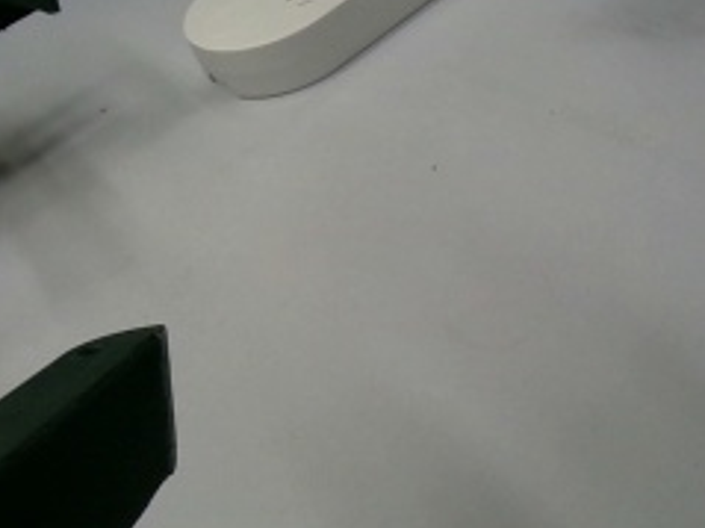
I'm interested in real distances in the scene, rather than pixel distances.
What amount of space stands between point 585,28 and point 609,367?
0.188 m

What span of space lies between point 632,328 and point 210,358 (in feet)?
0.502

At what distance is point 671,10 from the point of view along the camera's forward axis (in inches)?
11.58

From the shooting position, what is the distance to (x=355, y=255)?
0.259 m

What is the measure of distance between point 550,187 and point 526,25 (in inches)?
4.60

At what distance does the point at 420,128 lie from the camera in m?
0.297

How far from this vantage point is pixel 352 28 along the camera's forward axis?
1.118 ft

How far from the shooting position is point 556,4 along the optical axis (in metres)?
0.327

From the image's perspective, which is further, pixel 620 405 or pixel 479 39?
pixel 479 39

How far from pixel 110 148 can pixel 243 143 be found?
3.34 inches

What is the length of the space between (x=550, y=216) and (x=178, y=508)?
0.548 ft

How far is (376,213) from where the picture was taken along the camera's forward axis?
0.271 metres

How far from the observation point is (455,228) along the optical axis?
25.1 cm

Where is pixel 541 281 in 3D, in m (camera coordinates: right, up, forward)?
(0.067, -0.006, 0.222)

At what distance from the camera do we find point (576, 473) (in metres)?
0.176

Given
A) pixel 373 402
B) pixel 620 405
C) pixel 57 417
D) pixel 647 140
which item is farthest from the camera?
pixel 647 140

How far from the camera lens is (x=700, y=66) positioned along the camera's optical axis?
0.868 feet

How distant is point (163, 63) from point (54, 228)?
0.442ft

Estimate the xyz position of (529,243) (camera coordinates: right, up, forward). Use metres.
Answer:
(0.066, 0.008, 0.235)

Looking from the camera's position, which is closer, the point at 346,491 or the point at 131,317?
the point at 346,491

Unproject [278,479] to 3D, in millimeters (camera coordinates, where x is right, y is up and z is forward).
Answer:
(-23, -70, 207)

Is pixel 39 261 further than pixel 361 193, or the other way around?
pixel 39 261

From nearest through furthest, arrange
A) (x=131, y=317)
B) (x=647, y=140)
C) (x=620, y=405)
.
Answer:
(x=620, y=405), (x=647, y=140), (x=131, y=317)
